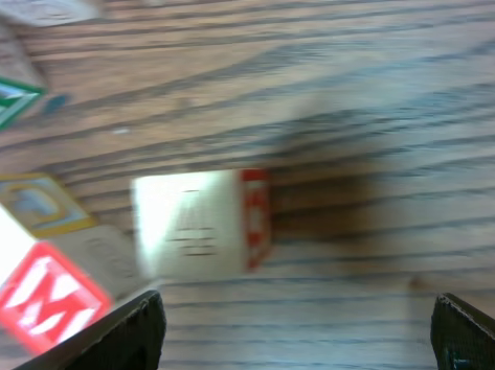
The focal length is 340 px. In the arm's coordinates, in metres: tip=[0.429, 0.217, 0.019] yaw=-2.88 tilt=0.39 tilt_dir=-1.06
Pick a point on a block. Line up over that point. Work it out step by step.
Block: at (202, 209)
Going straight down, the gripper lands at: (303, 281)
Gap right in the image ≈ -0.024 m
Gap up in the image ≈ 0.029 m
Image right, in the arm's axes = (cos(yaw), sin(yaw)) = (cos(-2.88), sin(-2.88)) = (-0.966, -0.259)
Image up, in the arm's axes = (-sin(yaw), cos(yaw)) = (0.259, -0.966)
Move = gap right * image right + gap up * image up = -0.024 * (-0.966, -0.259) + 0.029 * (0.259, -0.966) = (0.031, -0.022) m
Goal = tip + move = (0.429, 0.217) + (0.031, -0.022) = (0.460, 0.195) m
Length of the move = sqrt(0.031^2 + (-0.022)^2) = 0.038 m
Lined up already (within 0.02 m)? 0.038 >= 0.02, so no
